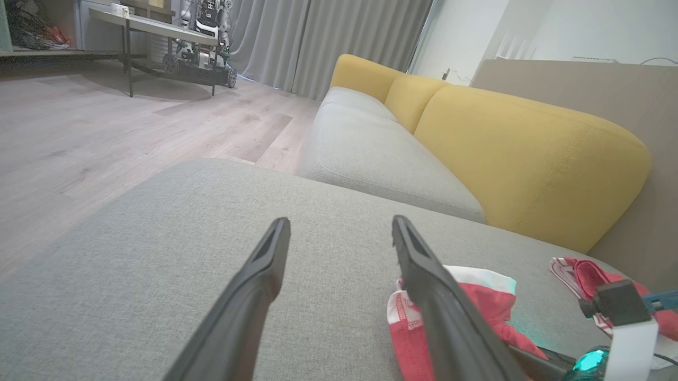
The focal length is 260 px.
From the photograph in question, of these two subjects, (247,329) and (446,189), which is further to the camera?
(446,189)

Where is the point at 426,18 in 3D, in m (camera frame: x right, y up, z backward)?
(1.119, 2.361, -3.239)

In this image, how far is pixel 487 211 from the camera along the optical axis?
2.712 ft

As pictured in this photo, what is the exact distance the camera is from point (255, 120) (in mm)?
2003

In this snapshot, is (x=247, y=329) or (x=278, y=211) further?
(x=278, y=211)

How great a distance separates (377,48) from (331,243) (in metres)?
3.78

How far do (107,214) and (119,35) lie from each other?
2.56m

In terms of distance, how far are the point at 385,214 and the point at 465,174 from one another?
68.0 centimetres

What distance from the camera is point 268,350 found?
8.25 inches

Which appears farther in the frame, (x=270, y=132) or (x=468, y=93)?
(x=270, y=132)

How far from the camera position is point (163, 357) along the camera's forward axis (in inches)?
7.31

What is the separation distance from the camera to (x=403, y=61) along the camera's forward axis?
3.49 metres

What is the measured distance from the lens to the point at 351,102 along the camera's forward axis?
1.79 metres

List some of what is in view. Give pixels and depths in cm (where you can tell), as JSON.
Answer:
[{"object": "garment", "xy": [476, 301]}, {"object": "yellow backrest", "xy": [502, 148], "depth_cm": 83.7}]

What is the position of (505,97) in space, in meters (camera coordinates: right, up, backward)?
(0.661, 0.417, -1.009)

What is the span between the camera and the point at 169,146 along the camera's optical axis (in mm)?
1242

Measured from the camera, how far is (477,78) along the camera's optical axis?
1728 millimetres

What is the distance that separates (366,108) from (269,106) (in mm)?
1221
